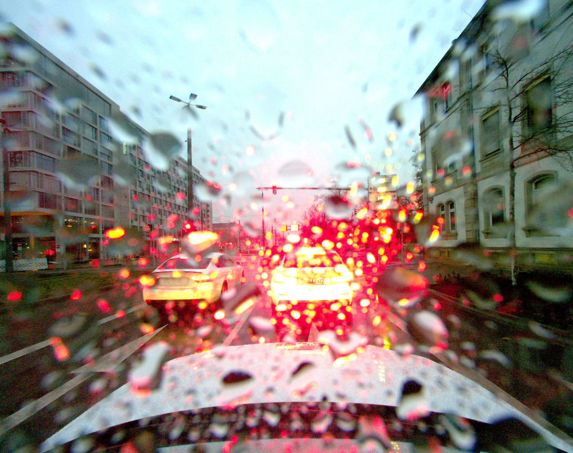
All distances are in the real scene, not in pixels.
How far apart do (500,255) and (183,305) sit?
47.2ft

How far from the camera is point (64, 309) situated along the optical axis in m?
6.54

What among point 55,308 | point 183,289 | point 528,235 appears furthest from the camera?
point 528,235

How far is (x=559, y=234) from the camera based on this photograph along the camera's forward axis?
9251 mm

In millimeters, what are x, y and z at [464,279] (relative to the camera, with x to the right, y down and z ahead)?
(4779, 1420, 6789)

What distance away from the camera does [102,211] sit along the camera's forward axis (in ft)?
184

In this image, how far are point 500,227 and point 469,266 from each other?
2412 mm

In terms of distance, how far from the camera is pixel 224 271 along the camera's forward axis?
6654mm

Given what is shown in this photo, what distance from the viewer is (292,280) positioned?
525 cm

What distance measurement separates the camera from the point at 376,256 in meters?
5.02

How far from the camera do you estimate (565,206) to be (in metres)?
9.09

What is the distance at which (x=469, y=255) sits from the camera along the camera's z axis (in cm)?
1390

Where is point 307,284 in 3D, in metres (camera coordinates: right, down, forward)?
(0.44, 1.17, 5.20)

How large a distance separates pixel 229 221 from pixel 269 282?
149ft

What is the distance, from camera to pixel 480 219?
13.4m

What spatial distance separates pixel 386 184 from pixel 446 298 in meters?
11.1

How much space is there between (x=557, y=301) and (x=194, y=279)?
7.60 metres

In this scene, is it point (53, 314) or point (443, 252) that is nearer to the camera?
point (53, 314)

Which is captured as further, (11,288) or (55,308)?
(11,288)

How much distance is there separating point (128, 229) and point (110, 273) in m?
50.3

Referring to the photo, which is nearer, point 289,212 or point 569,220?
point 569,220

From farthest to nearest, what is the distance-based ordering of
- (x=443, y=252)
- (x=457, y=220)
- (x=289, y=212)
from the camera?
(x=289, y=212)
(x=443, y=252)
(x=457, y=220)

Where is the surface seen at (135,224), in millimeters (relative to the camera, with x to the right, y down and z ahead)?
(-36023, -230, 63205)
